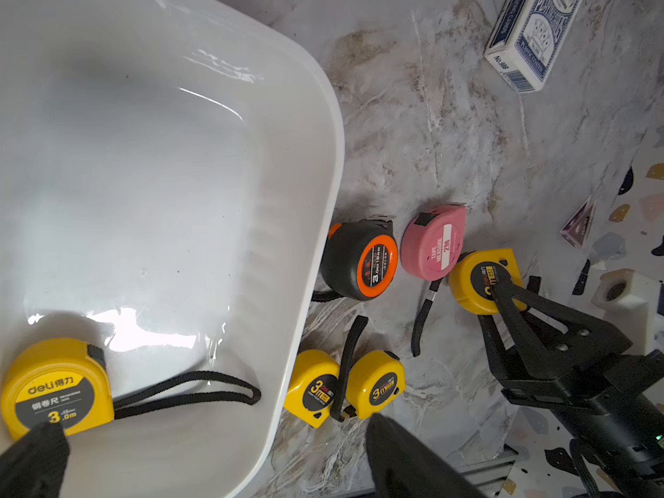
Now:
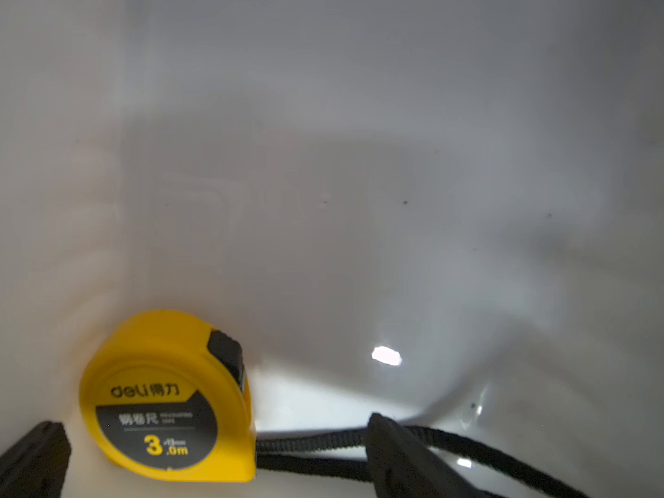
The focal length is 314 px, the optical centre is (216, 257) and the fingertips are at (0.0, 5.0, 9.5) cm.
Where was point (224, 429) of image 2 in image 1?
[98, 396]
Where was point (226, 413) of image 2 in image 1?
[99, 387]
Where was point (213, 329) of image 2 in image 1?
[87, 344]
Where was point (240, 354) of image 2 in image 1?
[103, 354]
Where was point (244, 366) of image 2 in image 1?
[105, 360]
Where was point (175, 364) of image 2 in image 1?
[69, 367]
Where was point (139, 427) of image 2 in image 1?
[45, 408]
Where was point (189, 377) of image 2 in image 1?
[79, 371]
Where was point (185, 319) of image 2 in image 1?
[70, 342]
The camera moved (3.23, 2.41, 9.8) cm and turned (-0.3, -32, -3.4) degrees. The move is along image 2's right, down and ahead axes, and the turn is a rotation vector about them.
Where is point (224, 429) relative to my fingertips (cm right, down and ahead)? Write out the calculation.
Match in image 1: (98, 396)
Lens distortion: small
Corrected for the turn = (98, 396) rotated by (0.3, 32, 3.4) degrees = (272, 385)
Shift in x = 272 - 224 = 48 px
Pixels from centre = 272 - 216 = 56 px
Depth = (focal length * move right - pixels from centre * move ahead) / shift = (314 * 3.23 - 56 * 9.8) / 48 = (1014.22 - 548.8) / 48 = 465.42 / 48 = 9.7 cm
Right of the camera ≈ 0.2 cm
Down from the camera ≈ 5.0 cm
Offset = (right, down, depth) - fingertips = (0.2, 5.0, 9.7) - (0.0, 5.0, 9.5) = (0.2, 0.0, 0.2) cm
Between the fingers? yes
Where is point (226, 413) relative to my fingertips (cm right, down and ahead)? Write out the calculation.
Match in image 1: (99, 387)
Lens distortion: small
Corrected for the turn = (99, 387) rotated by (0.3, 32, 3.4) degrees = (273, 377)
Shift in x = 273 - 226 = 47 px
Pixels from centre = 273 - 216 = 57 px
Depth = (focal length * move right - pixels from centre * move ahead) / shift = (314 * 3.23 - 57 * 9.8) / 47 = (1014.22 - 558.6) / 47 = 455.62 / 47 = 9.7 cm
Right of the camera ≈ 0.3 cm
Down from the camera ≈ 4.4 cm
Offset = (right, down, depth) - fingertips = (0.3, 4.4, 9.7) - (0.0, 5.0, 9.5) = (0.3, -0.6, 0.2) cm
Between the fingers? yes
